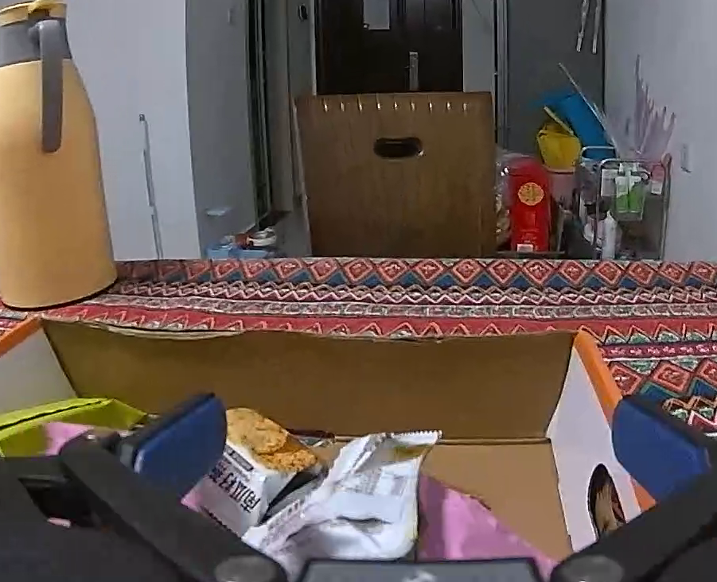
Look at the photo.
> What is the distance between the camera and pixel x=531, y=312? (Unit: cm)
48.9
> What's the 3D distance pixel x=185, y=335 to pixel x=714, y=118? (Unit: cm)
156.3
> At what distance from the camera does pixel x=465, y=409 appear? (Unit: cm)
30.9
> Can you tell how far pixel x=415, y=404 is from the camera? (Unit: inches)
12.3
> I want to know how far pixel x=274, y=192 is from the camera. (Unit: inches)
153.9
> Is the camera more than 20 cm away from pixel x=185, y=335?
yes
